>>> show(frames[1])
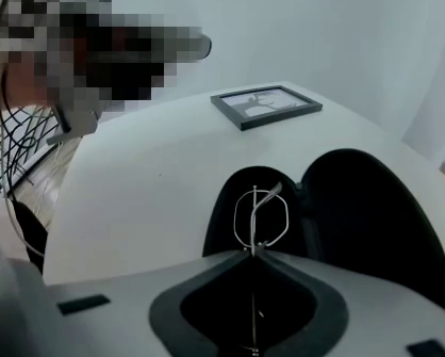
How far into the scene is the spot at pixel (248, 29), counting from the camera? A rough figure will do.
0.45 m.

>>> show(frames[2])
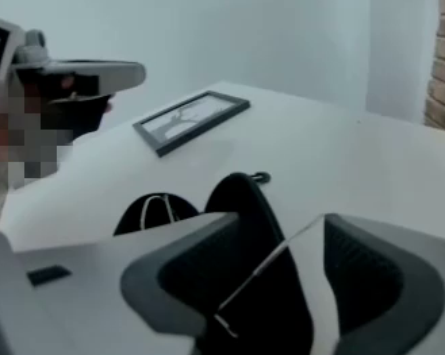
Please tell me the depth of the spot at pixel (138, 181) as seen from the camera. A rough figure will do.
0.29 m.

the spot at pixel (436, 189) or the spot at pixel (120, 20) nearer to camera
The spot at pixel (436, 189).

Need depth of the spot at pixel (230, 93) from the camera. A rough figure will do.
0.47 m.

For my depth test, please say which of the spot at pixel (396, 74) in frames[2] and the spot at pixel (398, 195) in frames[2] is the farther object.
The spot at pixel (396, 74) in frames[2].

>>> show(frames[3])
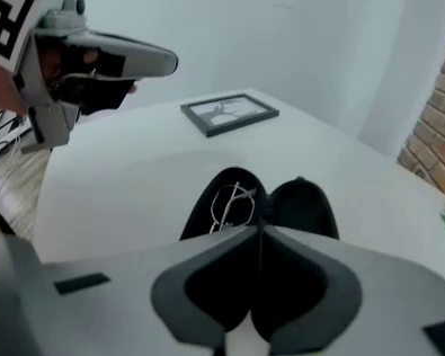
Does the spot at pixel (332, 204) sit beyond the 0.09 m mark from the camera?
Yes.

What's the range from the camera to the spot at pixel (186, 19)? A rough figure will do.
0.52 m.

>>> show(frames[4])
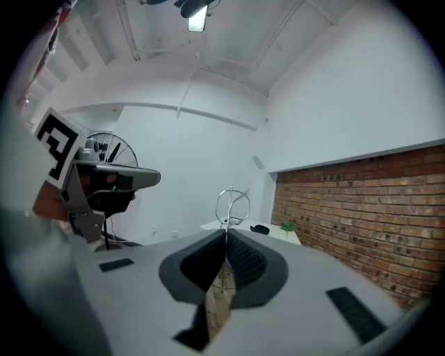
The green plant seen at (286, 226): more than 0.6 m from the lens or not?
Yes.

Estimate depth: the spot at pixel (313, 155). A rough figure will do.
0.79 m.

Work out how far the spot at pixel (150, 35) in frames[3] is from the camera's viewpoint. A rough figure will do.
0.61 m.

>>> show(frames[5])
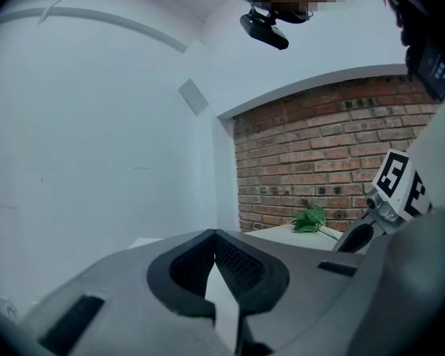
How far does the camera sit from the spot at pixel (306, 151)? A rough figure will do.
0.54 m.

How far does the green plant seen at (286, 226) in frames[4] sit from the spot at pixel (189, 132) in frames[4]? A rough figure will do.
1.66 m.

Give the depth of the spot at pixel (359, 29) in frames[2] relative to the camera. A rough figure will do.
0.36 m.

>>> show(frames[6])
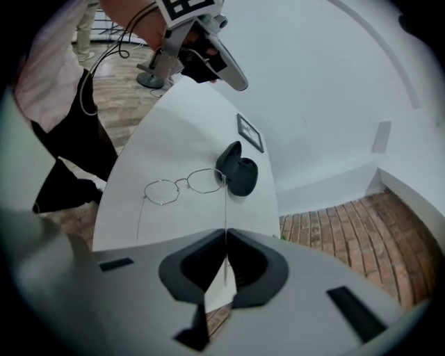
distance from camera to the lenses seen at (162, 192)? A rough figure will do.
0.16 m.

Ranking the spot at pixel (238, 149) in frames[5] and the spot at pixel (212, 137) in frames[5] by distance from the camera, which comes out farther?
The spot at pixel (238, 149) in frames[5].

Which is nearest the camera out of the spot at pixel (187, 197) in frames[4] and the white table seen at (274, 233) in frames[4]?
The white table seen at (274, 233) in frames[4].

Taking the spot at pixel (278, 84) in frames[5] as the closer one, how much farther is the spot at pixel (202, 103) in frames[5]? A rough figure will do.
0.23 m.

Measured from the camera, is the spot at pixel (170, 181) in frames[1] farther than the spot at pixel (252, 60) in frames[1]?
No.

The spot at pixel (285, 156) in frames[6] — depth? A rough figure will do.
0.73 m.

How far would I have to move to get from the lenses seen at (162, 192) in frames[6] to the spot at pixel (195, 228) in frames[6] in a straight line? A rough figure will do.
0.09 m.

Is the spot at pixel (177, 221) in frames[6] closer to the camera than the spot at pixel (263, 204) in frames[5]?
Yes.

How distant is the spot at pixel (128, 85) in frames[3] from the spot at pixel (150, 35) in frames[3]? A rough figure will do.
0.75 m.

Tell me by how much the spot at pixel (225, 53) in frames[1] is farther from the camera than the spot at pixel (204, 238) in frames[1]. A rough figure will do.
0.39 m.

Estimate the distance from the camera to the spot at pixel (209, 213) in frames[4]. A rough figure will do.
1.35 m.

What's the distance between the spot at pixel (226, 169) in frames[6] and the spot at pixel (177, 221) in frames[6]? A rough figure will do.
0.17 m.

